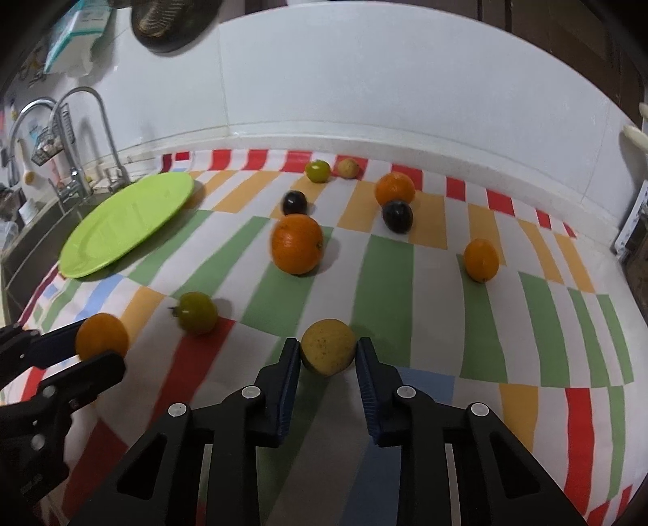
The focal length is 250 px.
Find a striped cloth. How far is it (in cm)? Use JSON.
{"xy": [521, 364], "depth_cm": 12.6}
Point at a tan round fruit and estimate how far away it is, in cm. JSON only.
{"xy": [347, 168], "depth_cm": 28.3}
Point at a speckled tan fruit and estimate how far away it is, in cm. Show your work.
Position in the image: (329, 340)
Edges: (305, 332), (352, 360)
Apparent size = sqrt((352 - 305)^2 + (360 - 332)^2) = 55 px
Physical size ≈ 2.6 cm
Depth = focal length * physical size / apparent size = 250 * 2.6 / 55 = 11.8 cm
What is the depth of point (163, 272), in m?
0.19
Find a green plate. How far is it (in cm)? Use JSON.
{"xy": [129, 216], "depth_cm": 25.3}
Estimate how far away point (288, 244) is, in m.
0.16
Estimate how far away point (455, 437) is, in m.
0.06
